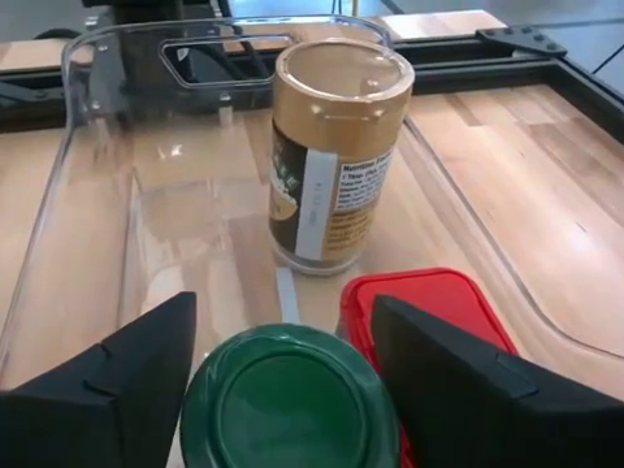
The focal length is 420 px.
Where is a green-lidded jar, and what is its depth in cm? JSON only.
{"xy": [281, 395], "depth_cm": 8.8}
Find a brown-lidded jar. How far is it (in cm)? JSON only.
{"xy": [337, 156], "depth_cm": 17.9}
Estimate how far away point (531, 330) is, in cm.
22.4
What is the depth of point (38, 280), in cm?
24.8
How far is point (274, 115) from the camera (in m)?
0.19
